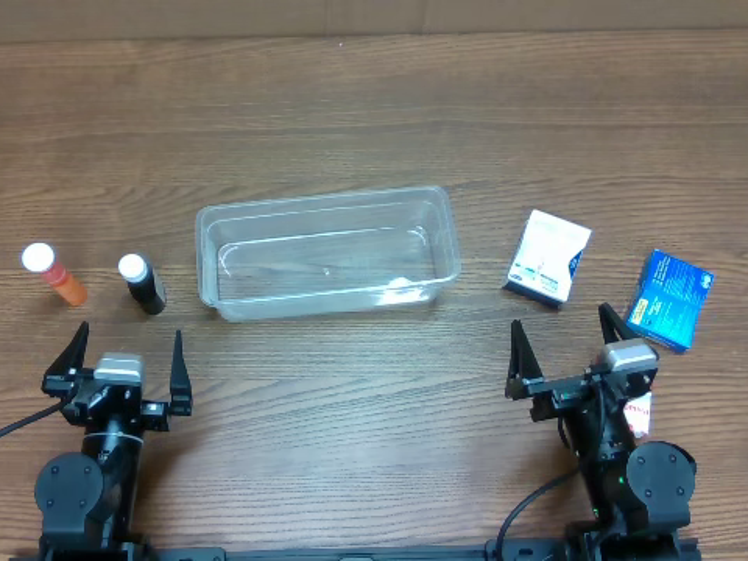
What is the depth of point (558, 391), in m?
0.681
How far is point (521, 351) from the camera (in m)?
0.710
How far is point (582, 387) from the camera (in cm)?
68.3
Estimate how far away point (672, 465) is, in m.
0.590
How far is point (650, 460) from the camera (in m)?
0.592
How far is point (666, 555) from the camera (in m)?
0.633
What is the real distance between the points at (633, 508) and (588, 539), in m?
0.068
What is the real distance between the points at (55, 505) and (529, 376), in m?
0.441
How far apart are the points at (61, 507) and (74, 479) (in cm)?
2.4
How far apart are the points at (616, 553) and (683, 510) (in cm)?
8.9
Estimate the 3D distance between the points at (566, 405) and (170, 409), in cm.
39.7
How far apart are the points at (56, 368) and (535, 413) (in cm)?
47.9
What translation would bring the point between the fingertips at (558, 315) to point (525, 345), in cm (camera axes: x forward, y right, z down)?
-3.3, -4.4, 2.8
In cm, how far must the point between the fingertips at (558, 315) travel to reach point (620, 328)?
6.2
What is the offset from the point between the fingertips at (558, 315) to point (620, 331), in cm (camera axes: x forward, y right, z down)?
-2.8, 5.4, 1.4
